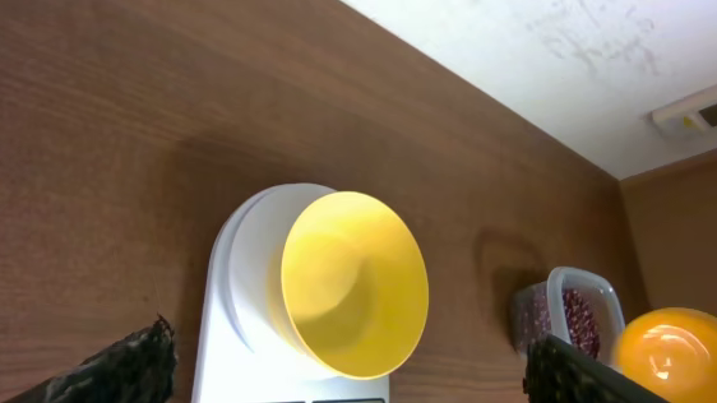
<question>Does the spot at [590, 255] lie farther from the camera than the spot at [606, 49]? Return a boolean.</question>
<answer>True</answer>
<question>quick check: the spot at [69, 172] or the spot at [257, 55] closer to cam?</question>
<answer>The spot at [69, 172] is closest.</answer>
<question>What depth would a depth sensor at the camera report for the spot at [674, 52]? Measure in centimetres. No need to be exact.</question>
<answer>It's roughly 57 cm from the lens.</answer>
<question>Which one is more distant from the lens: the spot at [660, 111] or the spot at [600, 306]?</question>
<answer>The more distant is the spot at [660, 111].</answer>
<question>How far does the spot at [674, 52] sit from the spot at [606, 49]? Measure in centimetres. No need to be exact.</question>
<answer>I get 10 cm.</answer>
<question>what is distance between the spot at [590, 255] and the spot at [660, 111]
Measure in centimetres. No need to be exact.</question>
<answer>It's about 27 cm.</answer>
